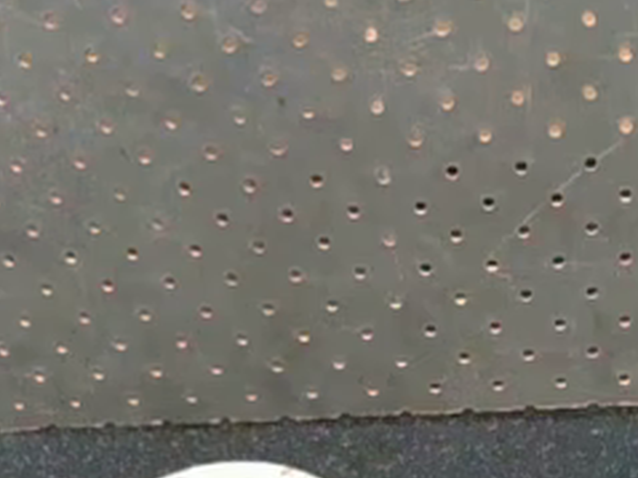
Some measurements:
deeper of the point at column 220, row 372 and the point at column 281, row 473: the point at column 220, row 372
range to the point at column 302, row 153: 0.342 meters
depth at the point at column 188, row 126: 0.347 meters
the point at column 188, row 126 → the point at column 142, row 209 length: 0.041 meters
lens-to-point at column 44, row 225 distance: 0.374 meters
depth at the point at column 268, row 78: 0.334 meters
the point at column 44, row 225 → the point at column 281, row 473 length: 0.156 meters
